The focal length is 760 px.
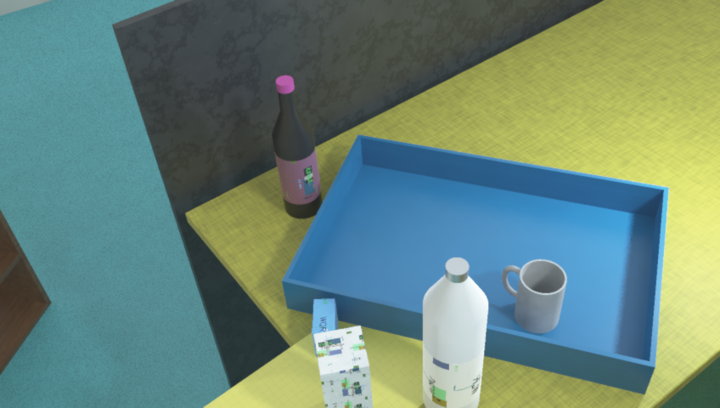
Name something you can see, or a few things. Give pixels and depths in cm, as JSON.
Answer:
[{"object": "mug", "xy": [533, 303], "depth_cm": 121.4}, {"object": "bottle", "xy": [295, 155], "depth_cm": 137.5}, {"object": "box", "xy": [344, 368], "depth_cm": 103.0}]

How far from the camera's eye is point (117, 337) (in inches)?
91.52

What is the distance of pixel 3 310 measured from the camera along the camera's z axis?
240.5 cm

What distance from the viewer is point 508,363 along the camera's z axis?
4.029 feet

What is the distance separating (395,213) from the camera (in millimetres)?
1481

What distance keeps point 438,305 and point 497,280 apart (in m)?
0.377

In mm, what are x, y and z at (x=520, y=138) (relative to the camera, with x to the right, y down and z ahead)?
(342, -139, 1623)

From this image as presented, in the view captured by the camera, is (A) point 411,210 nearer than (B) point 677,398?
Yes

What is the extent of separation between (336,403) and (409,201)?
20.82 inches

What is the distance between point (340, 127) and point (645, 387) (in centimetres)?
85.4

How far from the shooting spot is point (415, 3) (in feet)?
5.361

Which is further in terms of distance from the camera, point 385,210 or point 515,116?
point 515,116

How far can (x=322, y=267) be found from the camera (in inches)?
54.86

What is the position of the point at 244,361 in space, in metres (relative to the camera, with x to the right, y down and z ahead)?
(-0.301, 0.409, 1.973)

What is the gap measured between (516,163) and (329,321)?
0.496 metres

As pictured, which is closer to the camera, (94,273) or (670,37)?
(670,37)

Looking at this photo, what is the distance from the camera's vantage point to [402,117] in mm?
1698

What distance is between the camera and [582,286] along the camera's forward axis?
1.326m
